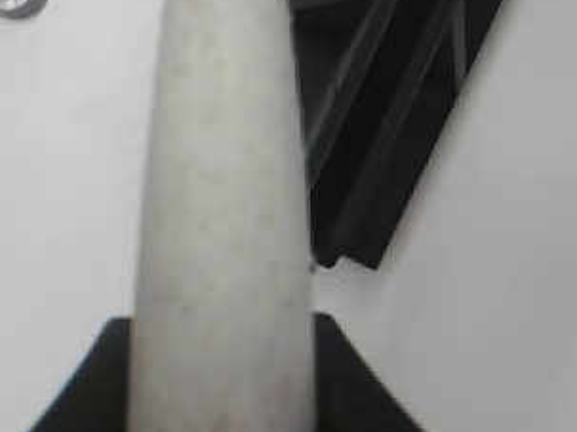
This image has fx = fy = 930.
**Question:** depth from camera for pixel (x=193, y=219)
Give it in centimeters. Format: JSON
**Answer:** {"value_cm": 9.4}

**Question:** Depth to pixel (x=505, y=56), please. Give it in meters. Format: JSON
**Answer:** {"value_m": 0.371}

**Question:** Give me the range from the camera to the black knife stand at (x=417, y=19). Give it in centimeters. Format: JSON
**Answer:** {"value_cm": 24.1}

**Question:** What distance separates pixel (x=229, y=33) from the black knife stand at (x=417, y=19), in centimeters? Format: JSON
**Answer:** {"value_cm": 14.5}

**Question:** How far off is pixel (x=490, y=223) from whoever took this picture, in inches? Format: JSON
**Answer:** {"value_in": 14.8}

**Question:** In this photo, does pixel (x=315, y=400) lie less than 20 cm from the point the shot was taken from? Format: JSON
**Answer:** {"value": true}

